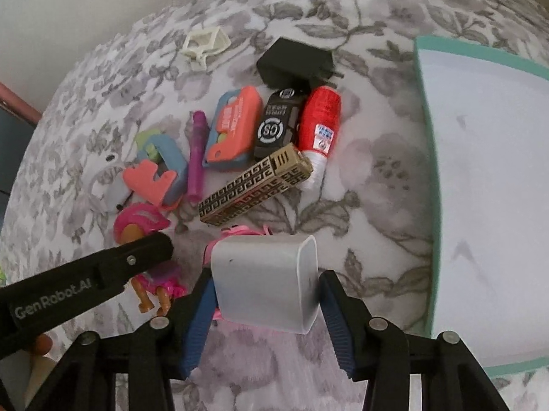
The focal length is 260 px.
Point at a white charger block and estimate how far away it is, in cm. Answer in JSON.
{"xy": [264, 277], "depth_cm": 9.5}
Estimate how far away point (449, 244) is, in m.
0.124
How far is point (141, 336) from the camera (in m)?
0.066
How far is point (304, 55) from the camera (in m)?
0.175
